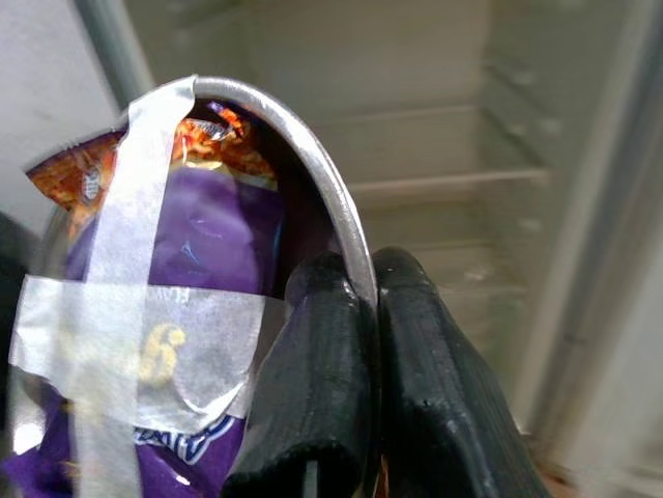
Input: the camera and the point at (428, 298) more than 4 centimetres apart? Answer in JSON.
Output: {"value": true}
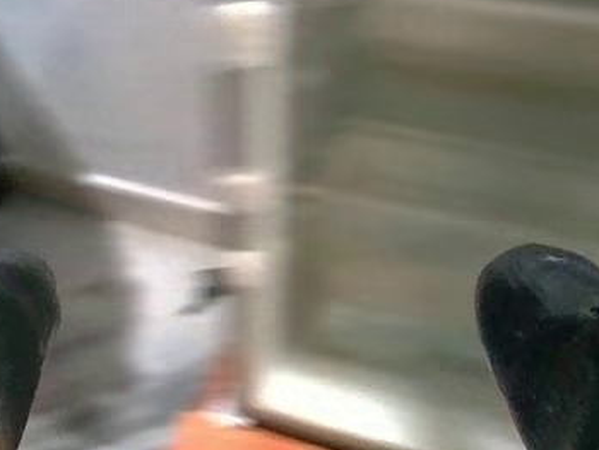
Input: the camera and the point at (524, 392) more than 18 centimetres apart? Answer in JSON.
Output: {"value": false}
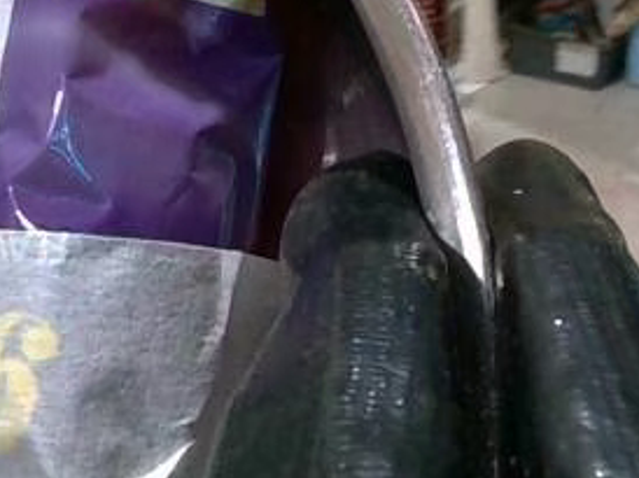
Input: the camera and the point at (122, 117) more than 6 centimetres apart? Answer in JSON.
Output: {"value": true}
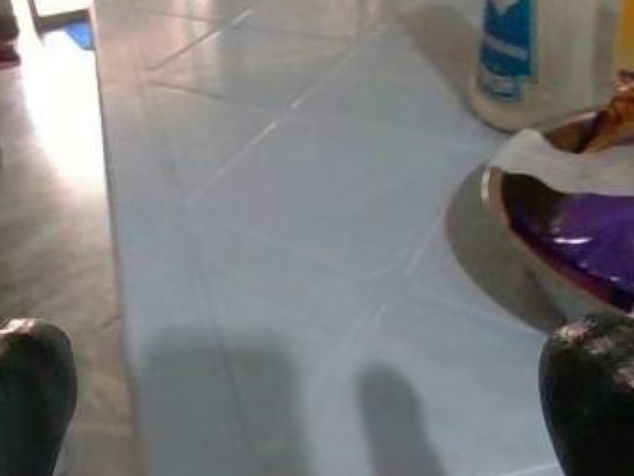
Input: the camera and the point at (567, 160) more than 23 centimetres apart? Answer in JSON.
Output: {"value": true}
